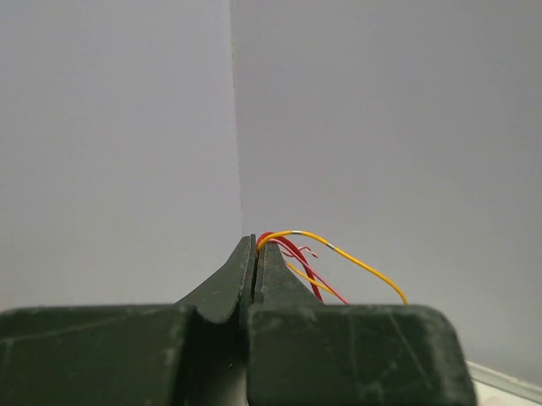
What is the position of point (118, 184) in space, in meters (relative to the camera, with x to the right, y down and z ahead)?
(-0.188, -0.028, 0.400)

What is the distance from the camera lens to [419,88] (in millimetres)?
475

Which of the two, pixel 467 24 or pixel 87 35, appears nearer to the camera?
pixel 87 35

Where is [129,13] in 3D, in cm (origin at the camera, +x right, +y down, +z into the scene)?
(-16.2, -21.9, 36.8)

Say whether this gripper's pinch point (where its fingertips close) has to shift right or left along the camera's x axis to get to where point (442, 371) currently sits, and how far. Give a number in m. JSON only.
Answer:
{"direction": "right", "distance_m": 0.021}

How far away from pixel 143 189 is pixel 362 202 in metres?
0.379

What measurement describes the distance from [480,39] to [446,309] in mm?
489

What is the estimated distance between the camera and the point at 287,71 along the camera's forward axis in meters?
0.539

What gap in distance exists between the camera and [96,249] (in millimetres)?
393

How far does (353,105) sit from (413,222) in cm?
23.6

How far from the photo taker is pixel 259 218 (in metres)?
0.735

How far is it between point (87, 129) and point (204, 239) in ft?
1.056

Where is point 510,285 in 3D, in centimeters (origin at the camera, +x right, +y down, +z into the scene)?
(42.0, 13.8, 58.1)

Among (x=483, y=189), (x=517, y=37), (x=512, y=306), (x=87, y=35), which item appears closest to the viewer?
(x=87, y=35)

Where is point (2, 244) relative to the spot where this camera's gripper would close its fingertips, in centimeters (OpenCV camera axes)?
(-23.7, 1.6, 14.5)

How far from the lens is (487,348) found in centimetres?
66.9

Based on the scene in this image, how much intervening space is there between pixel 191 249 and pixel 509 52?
1.812ft

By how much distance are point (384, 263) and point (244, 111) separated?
0.404 m

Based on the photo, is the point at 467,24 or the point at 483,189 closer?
the point at 467,24

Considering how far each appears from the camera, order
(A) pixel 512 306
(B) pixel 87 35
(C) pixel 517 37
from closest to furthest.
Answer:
(B) pixel 87 35 < (C) pixel 517 37 < (A) pixel 512 306

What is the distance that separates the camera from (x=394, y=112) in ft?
1.667

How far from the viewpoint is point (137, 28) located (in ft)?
1.254

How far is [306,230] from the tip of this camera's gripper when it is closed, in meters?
0.556

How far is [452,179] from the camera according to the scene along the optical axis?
52.9cm

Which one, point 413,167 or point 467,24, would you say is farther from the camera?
point 413,167

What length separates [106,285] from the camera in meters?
0.423

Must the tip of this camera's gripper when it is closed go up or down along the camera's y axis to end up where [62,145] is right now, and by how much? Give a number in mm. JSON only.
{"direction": "up", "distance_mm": 79}
